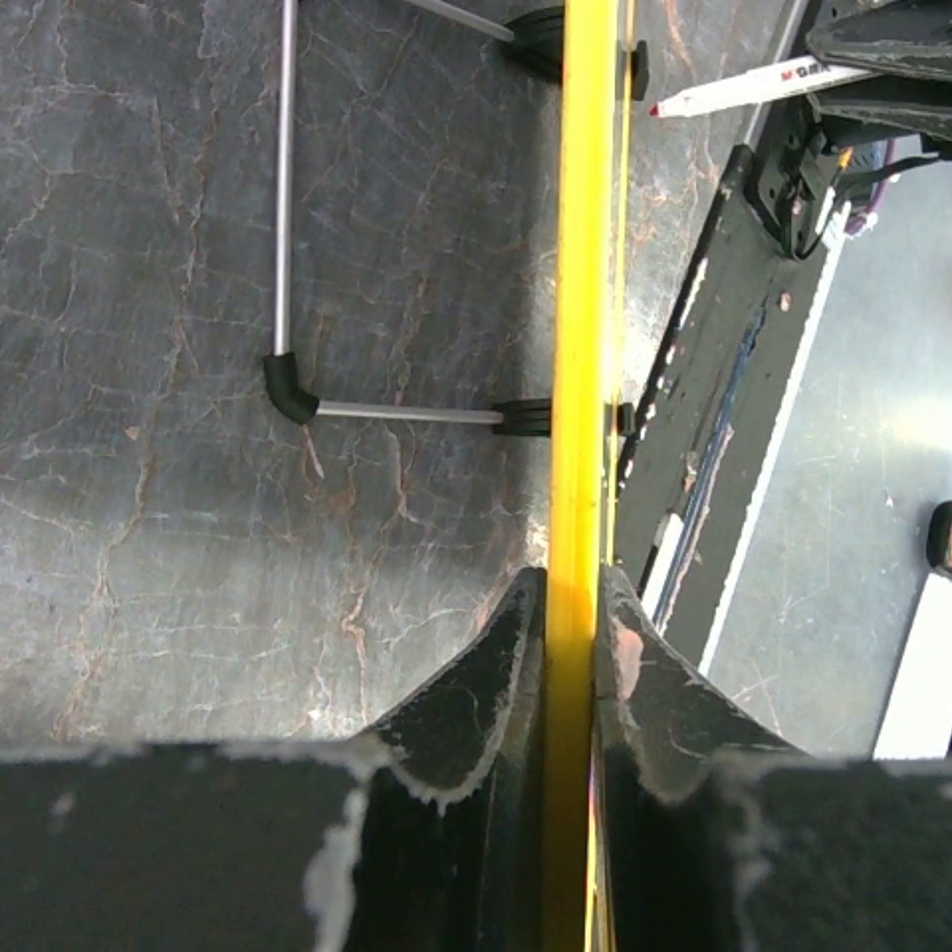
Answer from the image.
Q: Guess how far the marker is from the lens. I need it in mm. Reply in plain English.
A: Roughly 263 millimeters from the viewpoint.
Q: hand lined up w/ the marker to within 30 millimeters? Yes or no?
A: no
